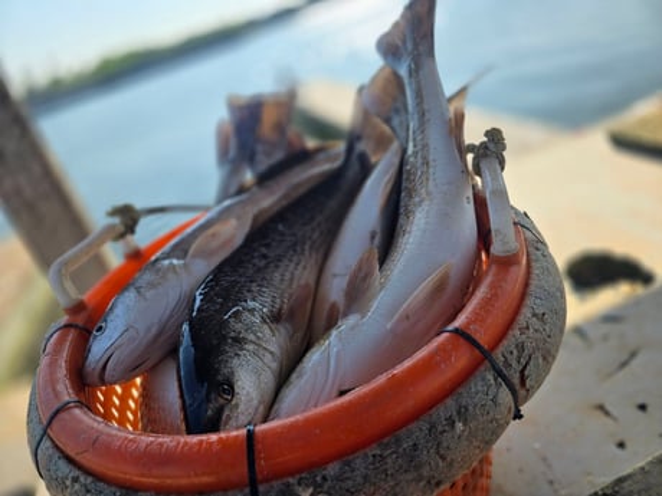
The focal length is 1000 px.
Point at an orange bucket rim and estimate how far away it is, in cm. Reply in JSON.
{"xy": [269, 436], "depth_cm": 70.4}
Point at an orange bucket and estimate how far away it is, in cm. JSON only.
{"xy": [323, 440], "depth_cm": 70.0}
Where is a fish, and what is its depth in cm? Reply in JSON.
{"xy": [259, 308], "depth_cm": 93.5}
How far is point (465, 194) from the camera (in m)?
0.889
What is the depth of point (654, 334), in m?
1.098
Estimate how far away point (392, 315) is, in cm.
82.2
